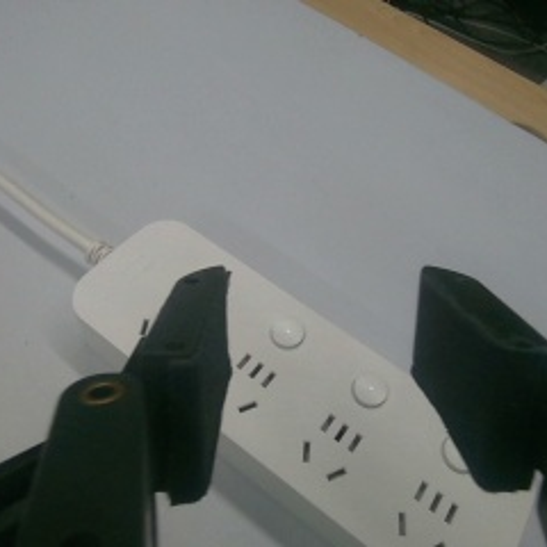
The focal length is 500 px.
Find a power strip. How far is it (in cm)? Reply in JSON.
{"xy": [333, 436], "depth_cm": 19.0}
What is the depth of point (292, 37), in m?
0.379
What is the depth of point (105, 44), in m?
0.356
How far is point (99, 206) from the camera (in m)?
0.274
